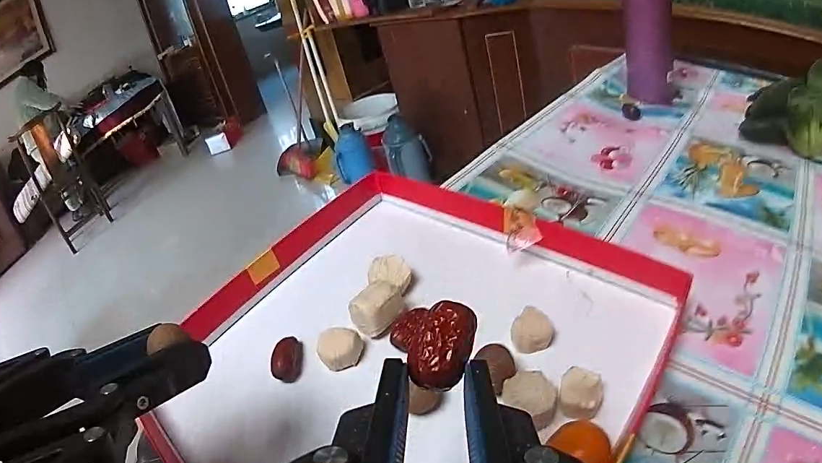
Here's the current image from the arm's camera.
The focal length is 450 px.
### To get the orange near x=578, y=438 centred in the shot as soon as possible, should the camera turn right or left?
Right

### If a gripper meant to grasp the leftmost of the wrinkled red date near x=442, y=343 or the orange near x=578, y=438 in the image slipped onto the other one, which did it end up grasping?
The orange

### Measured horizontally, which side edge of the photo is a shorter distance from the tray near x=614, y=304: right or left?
Right

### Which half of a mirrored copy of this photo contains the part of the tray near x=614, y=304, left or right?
Left

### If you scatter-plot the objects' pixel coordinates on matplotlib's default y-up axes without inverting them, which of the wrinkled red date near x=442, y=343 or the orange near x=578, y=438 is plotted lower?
The wrinkled red date

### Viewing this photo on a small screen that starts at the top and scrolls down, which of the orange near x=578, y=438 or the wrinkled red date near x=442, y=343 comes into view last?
The orange

